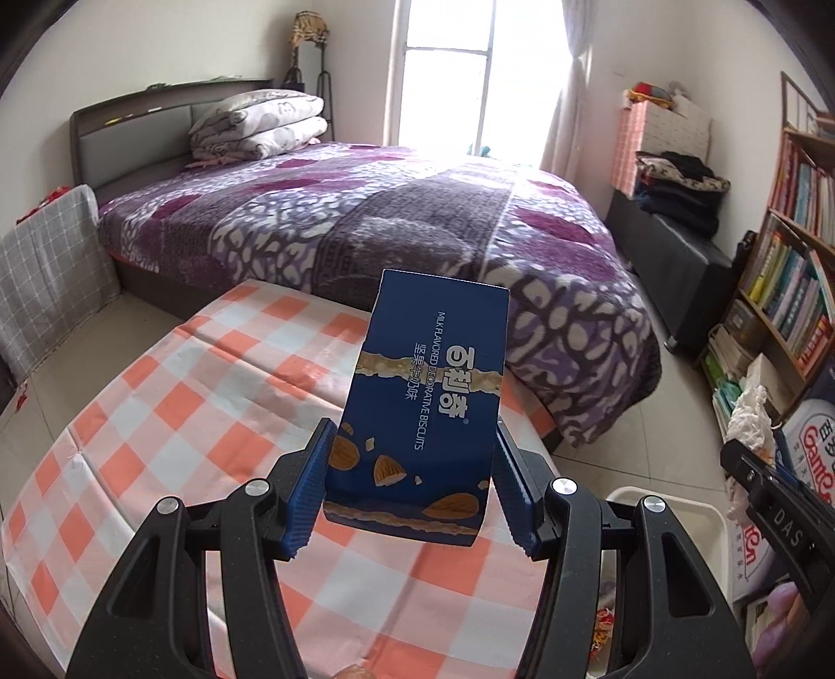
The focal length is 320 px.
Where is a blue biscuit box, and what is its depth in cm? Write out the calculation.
Location: (413, 446)
Endpoints: (348, 395), (497, 419)
Size in the image = sqrt((497 - 348)**2 + (419 - 395)**2) = 151 px
Real size ~ 5.2 cm
Distance = focal length * real size / size in the image = 320 * 5.2 / 151 = 11.0 cm
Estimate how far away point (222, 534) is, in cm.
5.3
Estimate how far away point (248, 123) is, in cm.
111.1
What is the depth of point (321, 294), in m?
0.51
